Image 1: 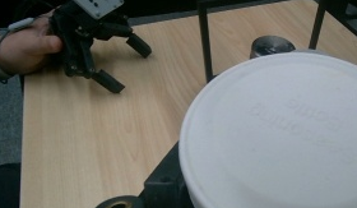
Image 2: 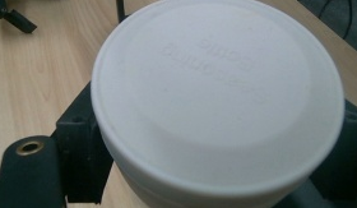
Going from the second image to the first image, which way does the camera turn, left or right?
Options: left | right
left
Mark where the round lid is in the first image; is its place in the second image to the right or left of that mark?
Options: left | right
left
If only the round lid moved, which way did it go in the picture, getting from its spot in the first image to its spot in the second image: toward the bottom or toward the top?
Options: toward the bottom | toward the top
toward the top
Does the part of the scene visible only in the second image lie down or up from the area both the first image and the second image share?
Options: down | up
down
